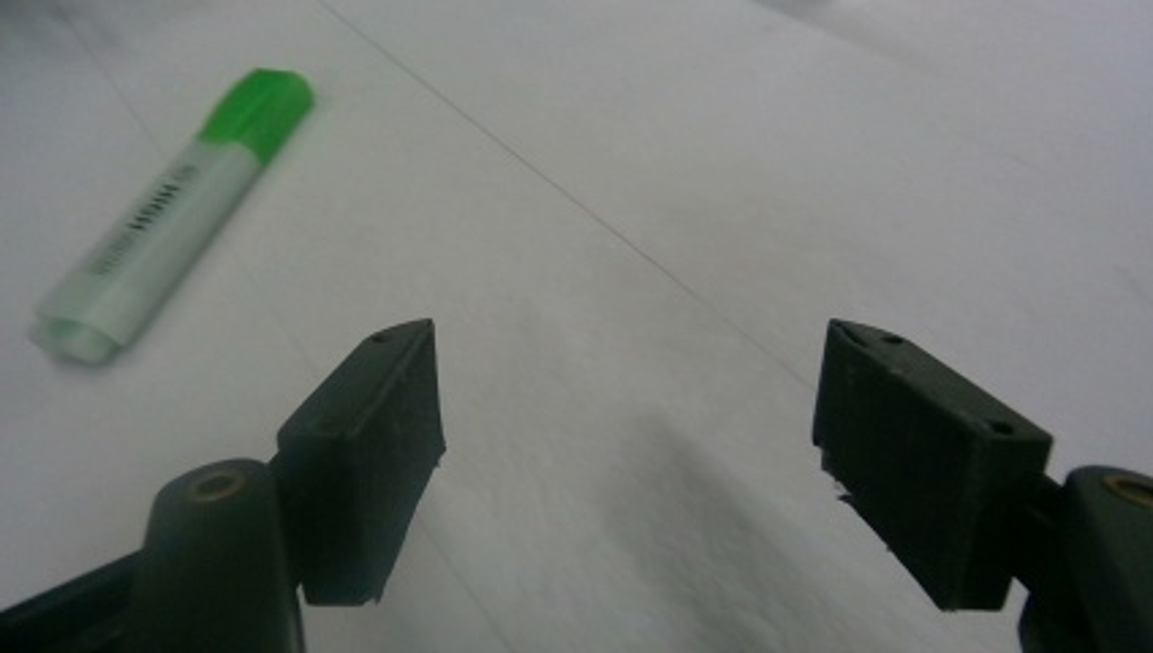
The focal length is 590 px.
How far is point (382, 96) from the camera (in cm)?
22.9
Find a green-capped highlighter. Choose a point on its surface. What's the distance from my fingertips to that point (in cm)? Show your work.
Where the fingertips would meet: pixel (622, 360), depth ≈ 11.2 cm
Green-capped highlighter: pixel (99, 308), depth ≈ 16.1 cm
Ahead = object depth - fingertip depth = 16.1 - 11.2 = 4.9 cm
Right of the fingertips ≈ -14.0 cm
Down from the fingertips ≈ -1.1 cm
Total distance = √(ahead² + right² + down²) = √(4.9² + (-14.0)² + (-1.1)²) = 14.9 cm
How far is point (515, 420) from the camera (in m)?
0.15
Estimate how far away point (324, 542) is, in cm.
6.8
